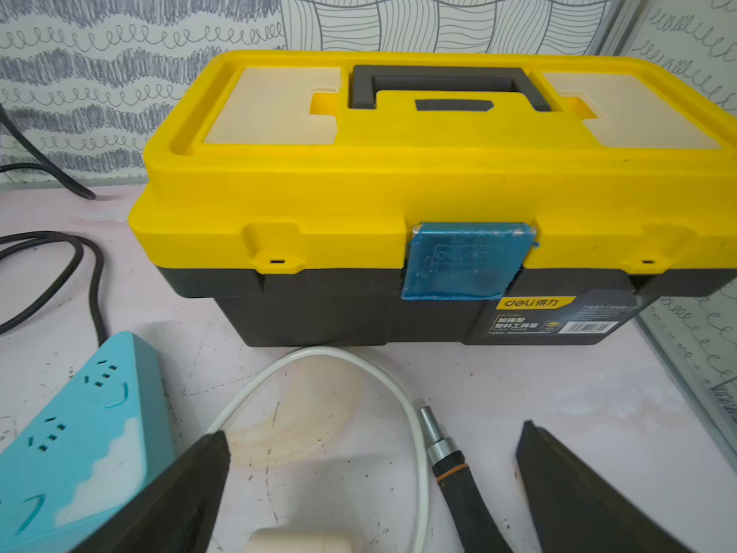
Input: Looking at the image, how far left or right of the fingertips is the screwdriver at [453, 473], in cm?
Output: 5.7 cm to the right
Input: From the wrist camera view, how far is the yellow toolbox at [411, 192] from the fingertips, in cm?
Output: 10.5 cm
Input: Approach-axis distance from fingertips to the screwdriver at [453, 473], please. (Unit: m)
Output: 0.071 m
